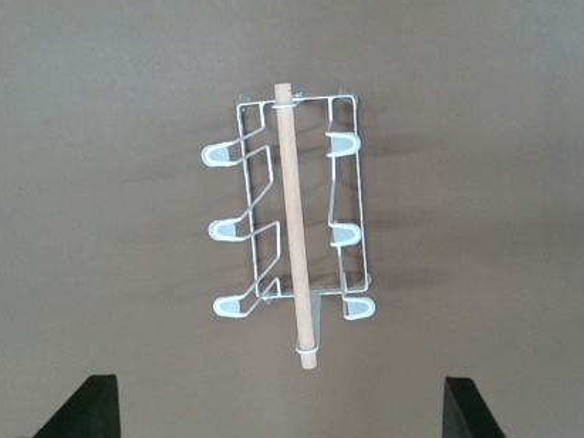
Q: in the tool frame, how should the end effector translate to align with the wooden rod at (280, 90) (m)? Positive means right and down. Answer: [-0.019, -0.128]
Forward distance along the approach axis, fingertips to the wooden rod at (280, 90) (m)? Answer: 0.296
